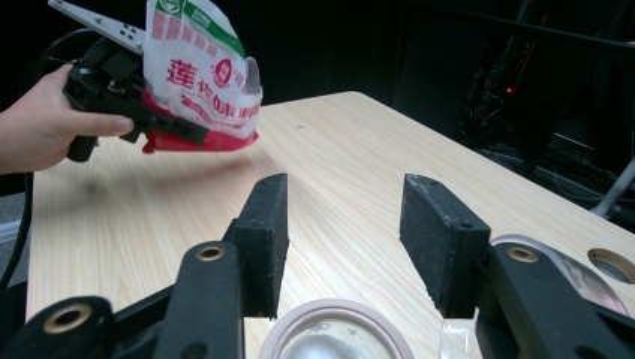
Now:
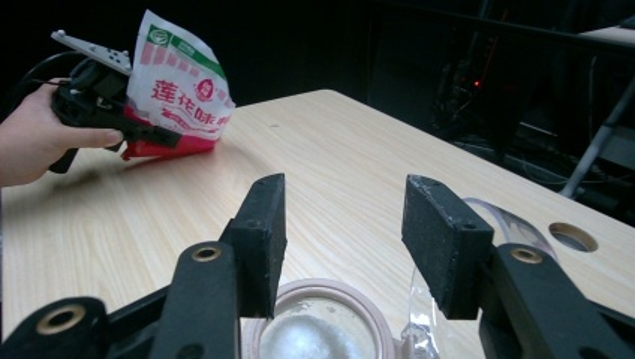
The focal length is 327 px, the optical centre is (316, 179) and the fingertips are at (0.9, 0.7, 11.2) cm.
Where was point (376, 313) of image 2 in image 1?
[396, 335]
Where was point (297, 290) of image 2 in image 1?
[318, 311]
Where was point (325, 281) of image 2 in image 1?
[348, 304]
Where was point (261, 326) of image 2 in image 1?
[279, 347]
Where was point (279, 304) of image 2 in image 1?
[299, 322]
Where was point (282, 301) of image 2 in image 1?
[302, 321]
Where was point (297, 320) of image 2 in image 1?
[316, 340]
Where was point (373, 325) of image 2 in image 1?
[394, 348]
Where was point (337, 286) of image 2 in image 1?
[360, 309]
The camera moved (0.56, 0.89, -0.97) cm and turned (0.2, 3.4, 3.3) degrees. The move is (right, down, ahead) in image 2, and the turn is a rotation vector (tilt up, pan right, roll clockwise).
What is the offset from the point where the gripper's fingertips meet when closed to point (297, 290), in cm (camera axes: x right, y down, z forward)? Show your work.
Match in image 1: (318, 311)
Lens distortion: small
Without the rotation = (318, 311) rotated by (-0.2, -3.4, -3.3) degrees = (306, 313)
Disparity in y = 313 - 290 = 23 px
Pixels from centre = 313 - 179 = 134 px
Depth = (focal length · move down - pixels from centre · move ahead) / disparity = (327 · 0.89 - 134 · (-0.97)) / 23 = (291.03 - (-129.98)) / 23 = 421.01 / 23 = 18.3 cm
Right of the camera = (x - centre x) · depth / focal length = (297 - 316) · 18.3 / 327 = -1.1 cm
Down from the camera = (y - centre y) · depth / focal length = (290 - 179) · 18.3 / 327 = 6.2 cm
Offset = (right, down, depth) - fingertips = (-1.1, 6.2, 18.3) - (0.9, 0.7, 11.2) = (-2.0, 5.5, 7.1) cm
Between the fingers? no
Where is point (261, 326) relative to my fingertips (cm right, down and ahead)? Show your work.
Match in image 1: (279, 347)
Lens distortion: small
Without the rotation = (279, 347) rotated by (-0.2, -3.4, -3.3) degrees = (269, 352)
Disparity in y = 352 - 326 = 26 px
Pixels from centre = 352 - 179 = 173 px
Depth = (focal length · move down - pixels from centre · move ahead) / disparity = (327 · 0.89 - 173 · (-0.97)) / 26 = (291.03 - (-167.81)) / 26 = 458.84 / 26 = 17.6 cm
Right of the camera = (x - centre x) · depth / focal length = (261 - 316) · 17.6 / 327 = -3.0 cm
Down from the camera = (y - centre y) · depth / focal length = (326 - 179) · 17.6 / 327 = 7.9 cm
Offset = (right, down, depth) - fingertips = (-3.0, 7.9, 17.6) - (0.9, 0.7, 11.2) = (-3.9, 7.2, 6.4) cm
Between the fingers? no
